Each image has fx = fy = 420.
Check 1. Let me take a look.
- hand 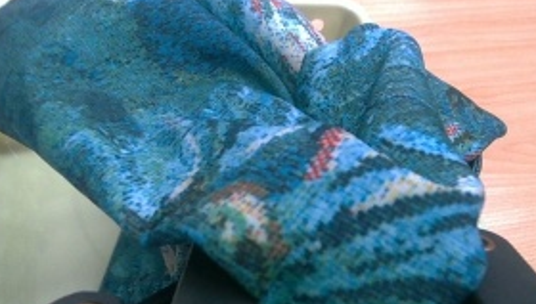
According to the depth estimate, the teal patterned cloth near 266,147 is 0.071 m from the camera.
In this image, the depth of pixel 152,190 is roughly 0.076 m.
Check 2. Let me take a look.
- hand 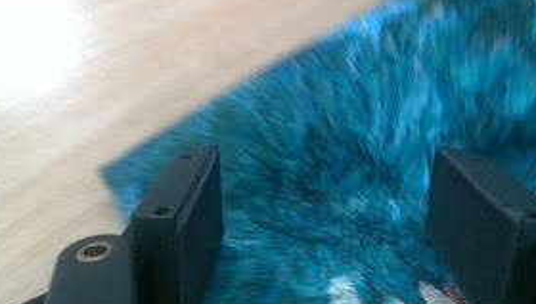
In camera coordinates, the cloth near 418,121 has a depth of 0.127 m.
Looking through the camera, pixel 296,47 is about 0.167 m away.
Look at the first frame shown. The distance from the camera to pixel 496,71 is 0.343 m.
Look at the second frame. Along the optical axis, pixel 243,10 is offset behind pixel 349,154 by 0.055 m.
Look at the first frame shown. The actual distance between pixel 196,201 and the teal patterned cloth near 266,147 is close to 0.015 m.
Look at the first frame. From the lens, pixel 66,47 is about 0.097 m away.
